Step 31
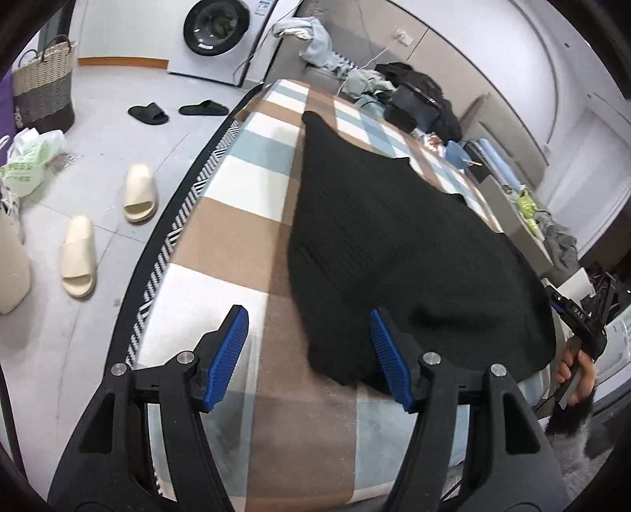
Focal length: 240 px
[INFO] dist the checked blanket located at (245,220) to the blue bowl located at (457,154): 126.2 centimeters
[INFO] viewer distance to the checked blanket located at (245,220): 18.4 centimeters
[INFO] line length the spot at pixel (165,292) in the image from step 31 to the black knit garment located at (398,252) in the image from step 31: 18.4 centimeters
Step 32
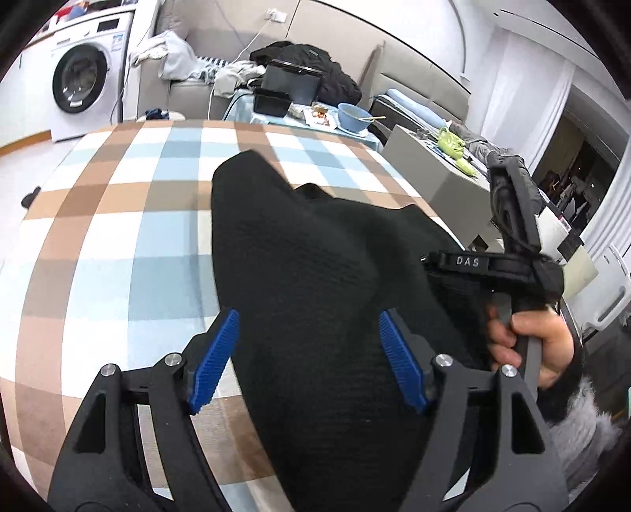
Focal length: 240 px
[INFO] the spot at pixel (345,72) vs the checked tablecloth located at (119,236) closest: The checked tablecloth located at (119,236)
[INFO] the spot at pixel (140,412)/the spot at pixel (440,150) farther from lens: The spot at pixel (440,150)
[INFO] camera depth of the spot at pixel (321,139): 55.3 centimeters
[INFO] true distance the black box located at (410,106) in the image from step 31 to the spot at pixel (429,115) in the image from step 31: 12.4 centimeters
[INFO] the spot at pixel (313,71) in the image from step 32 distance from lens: 94.7 centimeters
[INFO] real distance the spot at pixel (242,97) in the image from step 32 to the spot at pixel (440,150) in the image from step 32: 96.6 centimeters
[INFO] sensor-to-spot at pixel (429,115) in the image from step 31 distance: 106.0 centimeters
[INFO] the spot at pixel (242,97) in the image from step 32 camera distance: 102.1 centimeters
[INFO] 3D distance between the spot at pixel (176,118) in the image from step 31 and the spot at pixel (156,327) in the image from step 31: 135.3 centimeters
